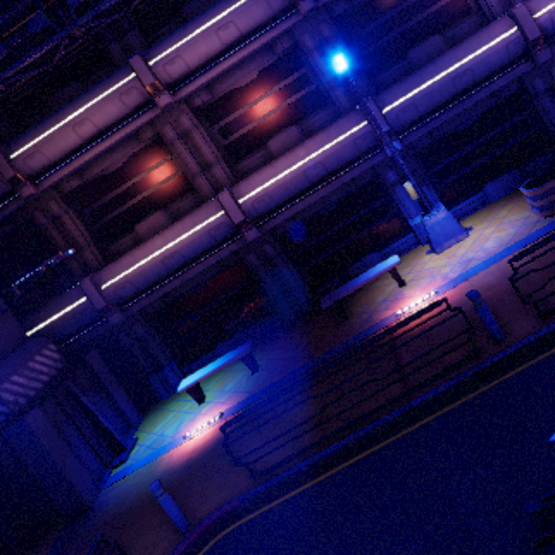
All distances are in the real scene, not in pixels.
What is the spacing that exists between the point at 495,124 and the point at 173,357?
12691mm

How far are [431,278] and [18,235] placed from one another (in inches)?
520

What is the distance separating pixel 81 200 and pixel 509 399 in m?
14.1

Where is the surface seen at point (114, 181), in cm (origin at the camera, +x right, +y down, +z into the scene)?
(-517, -316, 1764)

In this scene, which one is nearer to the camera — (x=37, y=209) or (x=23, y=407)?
(x=23, y=407)

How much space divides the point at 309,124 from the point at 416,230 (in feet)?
15.1

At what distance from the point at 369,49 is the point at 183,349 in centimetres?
1141

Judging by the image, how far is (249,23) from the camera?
48.4 ft

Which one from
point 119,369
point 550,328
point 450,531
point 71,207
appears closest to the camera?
point 450,531

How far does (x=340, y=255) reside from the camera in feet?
58.2

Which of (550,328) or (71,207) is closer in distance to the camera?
(550,328)

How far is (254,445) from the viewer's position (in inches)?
487

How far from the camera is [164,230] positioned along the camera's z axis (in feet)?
55.5

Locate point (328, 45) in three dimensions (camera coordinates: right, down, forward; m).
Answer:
(1.52, -6.92, 15.46)

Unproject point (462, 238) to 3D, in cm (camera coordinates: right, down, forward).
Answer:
(524, -117, 1528)

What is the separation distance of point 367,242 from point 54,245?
1005cm

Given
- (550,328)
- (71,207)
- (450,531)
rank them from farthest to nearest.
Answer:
(71,207)
(550,328)
(450,531)

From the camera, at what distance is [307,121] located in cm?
1631

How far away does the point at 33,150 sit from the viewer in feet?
53.3

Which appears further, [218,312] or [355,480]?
[218,312]

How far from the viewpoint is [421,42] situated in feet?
50.5

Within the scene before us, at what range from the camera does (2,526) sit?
14880 mm

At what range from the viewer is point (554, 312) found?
961 cm
